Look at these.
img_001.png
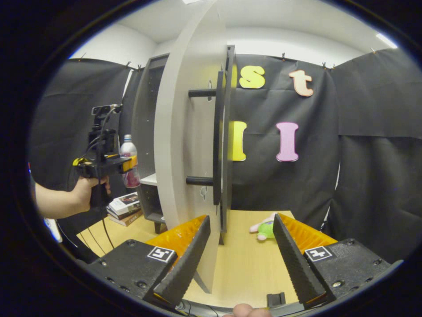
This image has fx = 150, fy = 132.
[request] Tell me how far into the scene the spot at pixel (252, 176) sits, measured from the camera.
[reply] 32 inches
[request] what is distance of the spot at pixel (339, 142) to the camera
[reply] 25 inches
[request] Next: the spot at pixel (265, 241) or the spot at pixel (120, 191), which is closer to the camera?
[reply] The spot at pixel (265, 241)
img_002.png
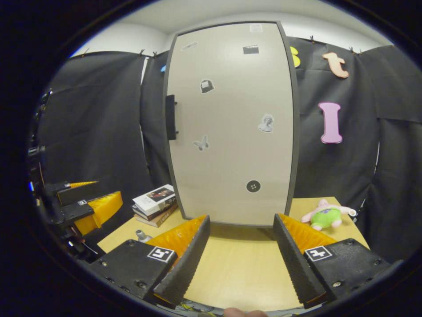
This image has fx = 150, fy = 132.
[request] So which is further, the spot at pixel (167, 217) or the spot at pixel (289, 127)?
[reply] The spot at pixel (167, 217)
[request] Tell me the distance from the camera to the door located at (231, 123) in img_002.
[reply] 12 inches
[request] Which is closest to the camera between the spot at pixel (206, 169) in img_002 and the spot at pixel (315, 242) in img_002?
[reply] The spot at pixel (315, 242) in img_002
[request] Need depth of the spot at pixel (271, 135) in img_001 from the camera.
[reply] 30 inches
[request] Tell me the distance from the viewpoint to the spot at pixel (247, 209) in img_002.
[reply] 14 inches
